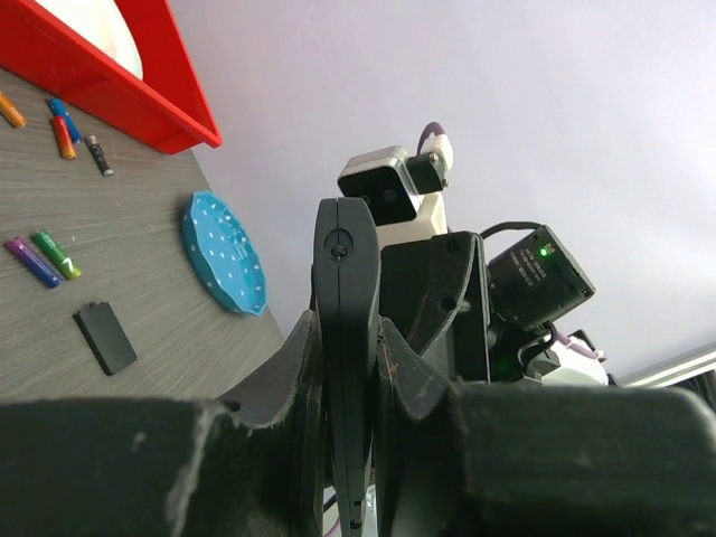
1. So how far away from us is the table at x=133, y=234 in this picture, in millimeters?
~461 mm.
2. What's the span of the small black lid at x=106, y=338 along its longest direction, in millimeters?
~59 mm.
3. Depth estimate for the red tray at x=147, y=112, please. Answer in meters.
~0.493 m.
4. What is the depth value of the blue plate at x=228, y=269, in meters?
~0.646 m.
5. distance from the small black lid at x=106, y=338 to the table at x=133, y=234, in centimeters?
~14.6 cm.
